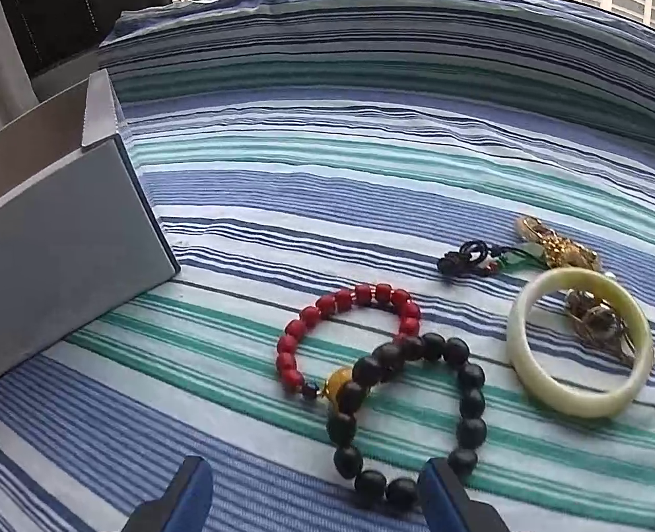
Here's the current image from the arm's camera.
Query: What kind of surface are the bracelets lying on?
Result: A cloth-covered surface
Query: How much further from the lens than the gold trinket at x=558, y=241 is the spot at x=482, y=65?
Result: about 16.5 cm
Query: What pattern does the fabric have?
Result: Stripes
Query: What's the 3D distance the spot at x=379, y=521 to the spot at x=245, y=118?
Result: about 36.8 cm
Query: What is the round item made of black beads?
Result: It is a beaded bracelet.
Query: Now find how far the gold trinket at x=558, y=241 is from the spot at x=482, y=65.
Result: about 26.0 cm
